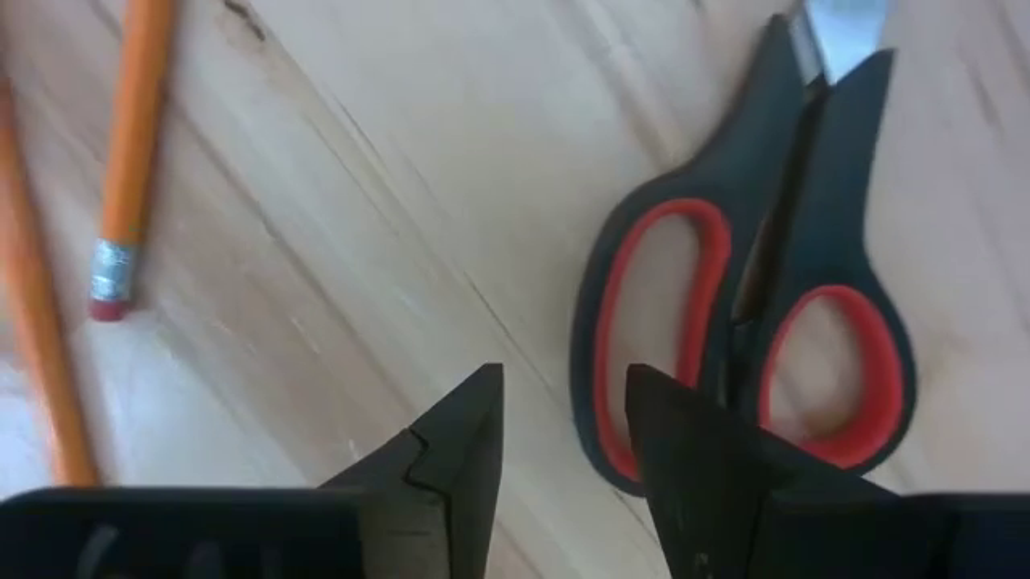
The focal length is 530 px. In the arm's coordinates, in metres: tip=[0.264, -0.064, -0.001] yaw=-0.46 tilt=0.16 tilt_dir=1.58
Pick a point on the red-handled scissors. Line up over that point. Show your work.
Red-handled scissors: at (773, 290)
Where the gripper would land: (567, 365)
Offset right in the image ≈ 0.043 m
Offset up in the image ≈ 0.018 m
Image right, in the arm's axes = (cos(yaw), sin(yaw)) = (cos(-0.46), sin(-0.46)) = (0.896, -0.444)
Image up, in the arm's axes = (-sin(yaw), cos(yaw)) = (0.444, 0.896)
Move = offset right × image right + offset up × image up = 0.043 × (0.896, -0.444) + 0.018 × (0.444, 0.896) = (0.047, -0.003) m
New position = tip + move = (0.264, -0.064) + (0.047, -0.003) = (0.311, -0.067) m
Length of the move = √(0.047² + (-0.003)²) = 0.047 m
Lined up to begin with (within 0.02 m)? 0.047 ≥ 0.02, so no
